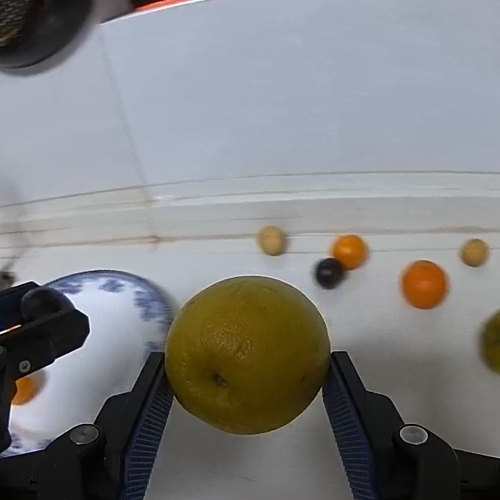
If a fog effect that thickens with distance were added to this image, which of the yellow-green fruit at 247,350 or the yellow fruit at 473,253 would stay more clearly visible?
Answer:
The yellow-green fruit
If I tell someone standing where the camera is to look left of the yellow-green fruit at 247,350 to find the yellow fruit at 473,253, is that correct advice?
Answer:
No
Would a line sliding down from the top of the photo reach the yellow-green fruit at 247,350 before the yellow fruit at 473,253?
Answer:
No
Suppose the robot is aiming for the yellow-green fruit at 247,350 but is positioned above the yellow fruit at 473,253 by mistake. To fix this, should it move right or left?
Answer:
Left
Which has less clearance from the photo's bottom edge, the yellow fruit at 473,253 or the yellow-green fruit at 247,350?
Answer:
The yellow-green fruit
